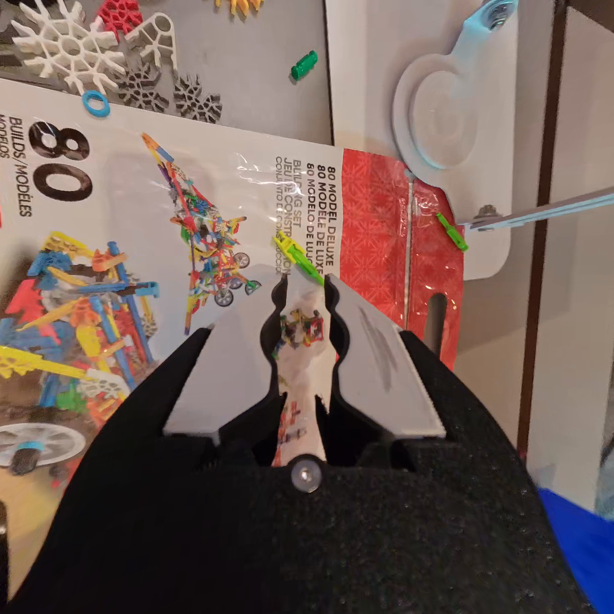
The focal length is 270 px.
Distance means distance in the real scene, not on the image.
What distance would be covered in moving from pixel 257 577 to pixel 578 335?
40.3 cm

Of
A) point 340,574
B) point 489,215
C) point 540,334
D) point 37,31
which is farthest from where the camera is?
point 540,334

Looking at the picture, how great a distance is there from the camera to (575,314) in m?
0.289

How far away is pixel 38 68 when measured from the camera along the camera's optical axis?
112 millimetres

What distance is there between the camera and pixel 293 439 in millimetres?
177

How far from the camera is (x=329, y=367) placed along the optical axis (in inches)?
7.10

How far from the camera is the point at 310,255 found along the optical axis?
16.6 centimetres

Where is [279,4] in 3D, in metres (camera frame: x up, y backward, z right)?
(0.169, -0.147, -0.016)

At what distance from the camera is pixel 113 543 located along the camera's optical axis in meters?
0.043

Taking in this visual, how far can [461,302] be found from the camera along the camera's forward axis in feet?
0.701

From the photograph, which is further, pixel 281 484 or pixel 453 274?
pixel 453 274

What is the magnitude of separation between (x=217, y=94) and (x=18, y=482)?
0.208 meters

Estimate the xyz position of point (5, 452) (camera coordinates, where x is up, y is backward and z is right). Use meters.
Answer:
(-0.063, -0.116, -0.131)

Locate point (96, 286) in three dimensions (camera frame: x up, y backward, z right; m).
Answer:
(0.010, -0.128, -0.101)

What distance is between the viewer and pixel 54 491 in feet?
0.413

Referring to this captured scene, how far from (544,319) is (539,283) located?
0.039 meters

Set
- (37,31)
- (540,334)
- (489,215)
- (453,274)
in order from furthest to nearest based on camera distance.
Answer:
(540,334) > (453,274) > (489,215) > (37,31)

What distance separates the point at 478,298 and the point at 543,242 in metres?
0.099

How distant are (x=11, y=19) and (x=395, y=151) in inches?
7.74

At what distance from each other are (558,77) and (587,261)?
0.182 meters

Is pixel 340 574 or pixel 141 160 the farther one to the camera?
pixel 141 160

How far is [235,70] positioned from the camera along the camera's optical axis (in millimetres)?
143

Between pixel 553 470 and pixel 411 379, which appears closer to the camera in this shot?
pixel 411 379
